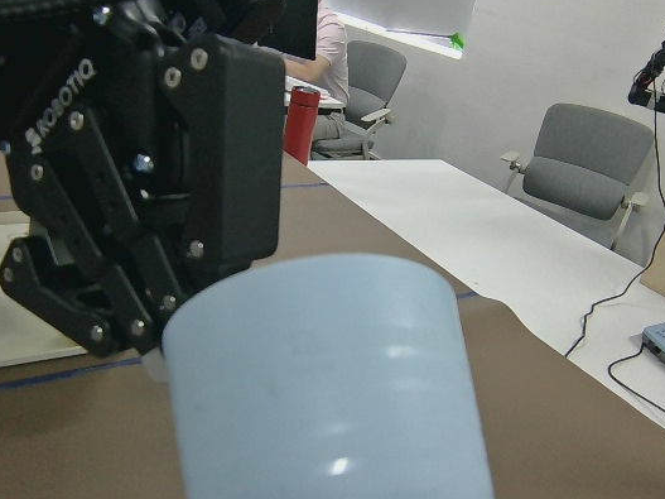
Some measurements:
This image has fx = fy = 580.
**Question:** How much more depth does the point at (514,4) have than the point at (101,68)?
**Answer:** about 276 cm

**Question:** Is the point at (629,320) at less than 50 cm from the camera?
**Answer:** no

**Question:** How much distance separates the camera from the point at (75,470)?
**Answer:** about 44 cm

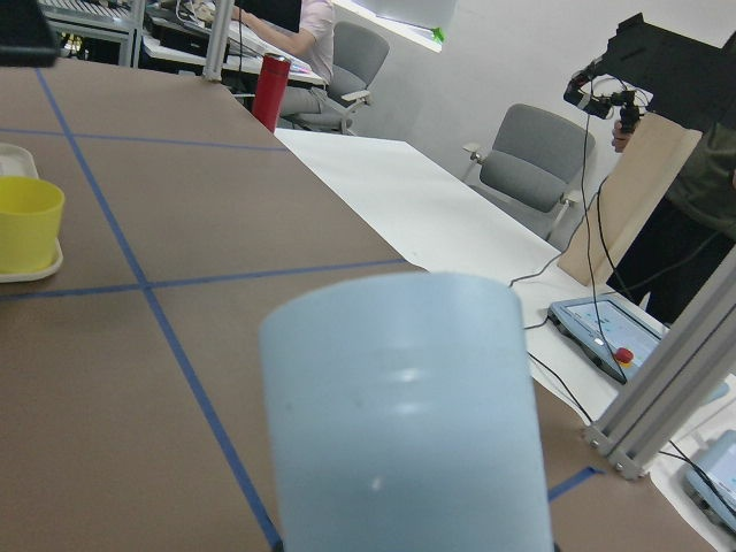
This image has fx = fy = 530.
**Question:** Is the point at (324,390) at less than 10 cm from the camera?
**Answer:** no

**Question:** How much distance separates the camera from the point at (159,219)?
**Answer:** about 71 cm

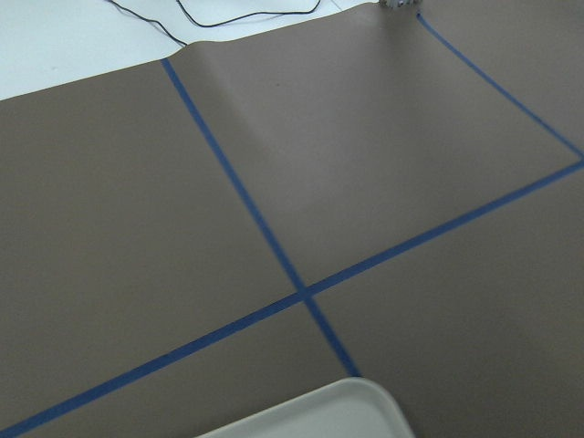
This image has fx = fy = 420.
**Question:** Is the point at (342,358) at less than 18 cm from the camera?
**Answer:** no

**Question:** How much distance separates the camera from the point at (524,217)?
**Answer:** about 46 cm

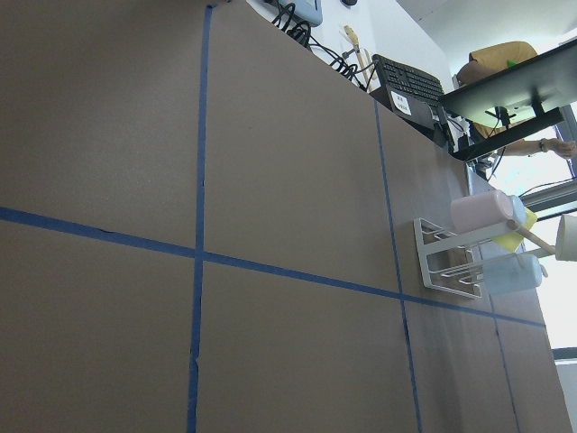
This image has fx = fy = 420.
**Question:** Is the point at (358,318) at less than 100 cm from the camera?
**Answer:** yes

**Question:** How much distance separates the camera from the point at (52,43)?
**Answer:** about 38 cm

